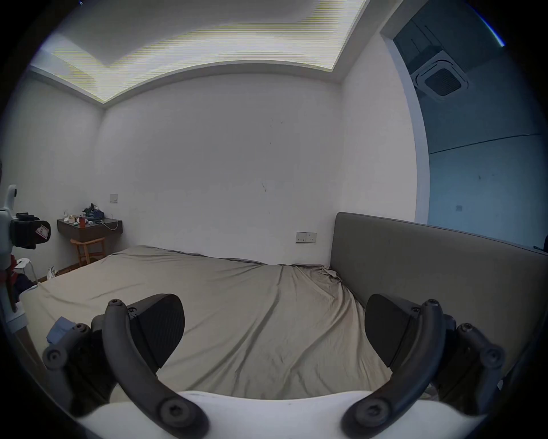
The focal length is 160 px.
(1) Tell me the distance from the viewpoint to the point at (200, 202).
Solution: Approx. 1.333 meters.
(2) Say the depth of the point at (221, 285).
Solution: Approx. 0.932 meters.
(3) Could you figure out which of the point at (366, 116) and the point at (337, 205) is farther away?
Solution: The point at (337, 205).
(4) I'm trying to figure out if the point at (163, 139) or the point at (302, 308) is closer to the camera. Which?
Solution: The point at (302, 308).
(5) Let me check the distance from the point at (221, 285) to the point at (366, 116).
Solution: Approx. 1.512 meters.
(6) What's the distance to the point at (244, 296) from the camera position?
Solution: Approx. 0.839 meters.
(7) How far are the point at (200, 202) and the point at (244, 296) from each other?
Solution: Approx. 0.903 meters.
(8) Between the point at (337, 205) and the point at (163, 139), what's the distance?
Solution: Approx. 1.793 meters.
